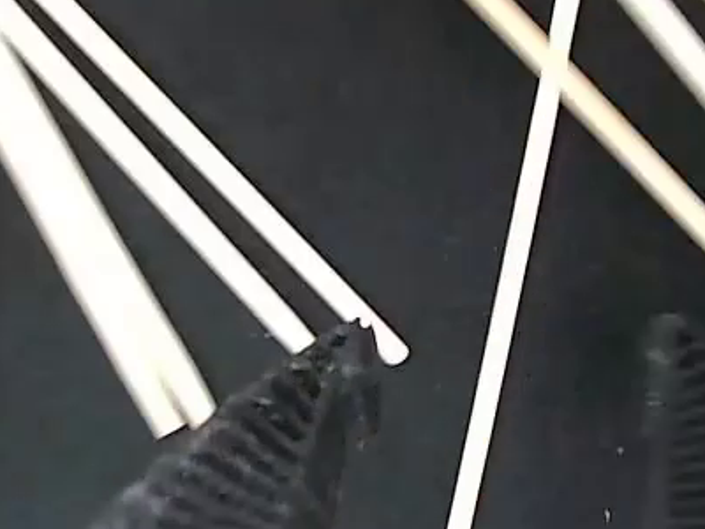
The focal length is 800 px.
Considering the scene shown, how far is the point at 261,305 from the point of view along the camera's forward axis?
20.9 cm

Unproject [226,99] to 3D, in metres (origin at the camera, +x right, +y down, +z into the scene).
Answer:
(-0.031, -0.041, 0.203)

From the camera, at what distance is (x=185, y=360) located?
0.211m

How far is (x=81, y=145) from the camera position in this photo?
20.4 cm

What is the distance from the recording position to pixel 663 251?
207mm

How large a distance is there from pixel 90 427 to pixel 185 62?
9.6cm

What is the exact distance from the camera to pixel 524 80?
0.661ft

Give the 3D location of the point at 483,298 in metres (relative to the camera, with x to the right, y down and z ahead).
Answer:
(0.035, 0.009, 0.209)

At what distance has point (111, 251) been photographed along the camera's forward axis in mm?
207

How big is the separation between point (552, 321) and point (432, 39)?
0.263 ft

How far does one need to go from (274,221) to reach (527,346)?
0.244 feet

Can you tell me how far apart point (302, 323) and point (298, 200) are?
32mm

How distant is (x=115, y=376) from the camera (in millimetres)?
212

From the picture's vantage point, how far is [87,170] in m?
0.205

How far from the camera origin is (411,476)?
0.215m

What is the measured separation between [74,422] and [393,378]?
8.2 cm

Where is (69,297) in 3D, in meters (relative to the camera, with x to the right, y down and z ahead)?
(-0.071, 0.008, 0.209)

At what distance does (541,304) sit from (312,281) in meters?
0.061
